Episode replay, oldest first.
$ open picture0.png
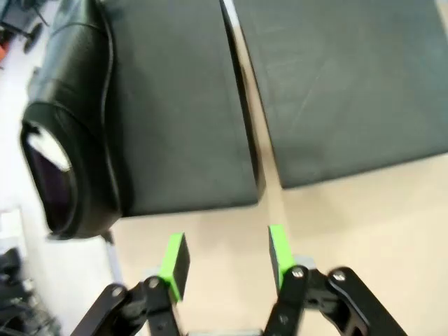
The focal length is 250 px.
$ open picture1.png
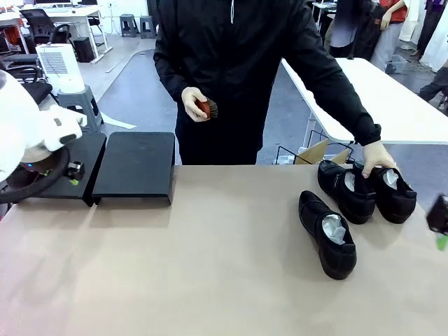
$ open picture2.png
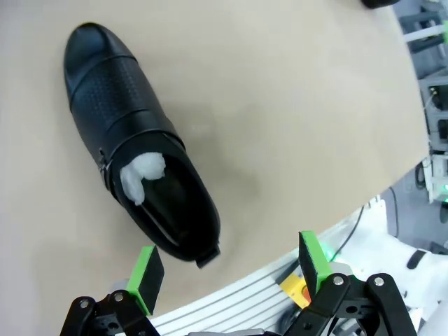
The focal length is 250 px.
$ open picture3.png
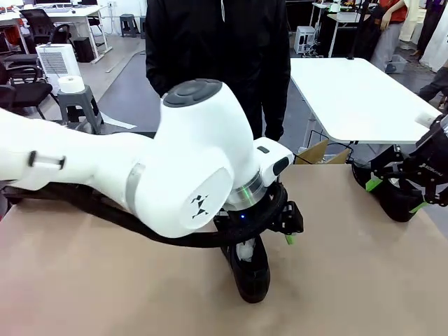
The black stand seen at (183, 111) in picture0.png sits 22.4 cm from the camera.
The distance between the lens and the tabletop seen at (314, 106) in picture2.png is 33.1 cm.
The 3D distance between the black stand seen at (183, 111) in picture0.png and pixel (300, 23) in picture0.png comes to 13.3 cm.
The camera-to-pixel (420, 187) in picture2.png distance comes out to 176.1 cm.
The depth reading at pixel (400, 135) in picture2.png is 39.7 cm.
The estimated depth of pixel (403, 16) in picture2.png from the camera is 149.9 cm.
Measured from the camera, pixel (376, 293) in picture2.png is 7.7 cm away.
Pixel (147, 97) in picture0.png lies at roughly 22.8 cm from the camera.
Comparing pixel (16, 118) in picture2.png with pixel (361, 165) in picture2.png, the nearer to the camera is pixel (16, 118) in picture2.png.
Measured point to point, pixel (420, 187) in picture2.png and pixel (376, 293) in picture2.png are 236.7 cm apart.
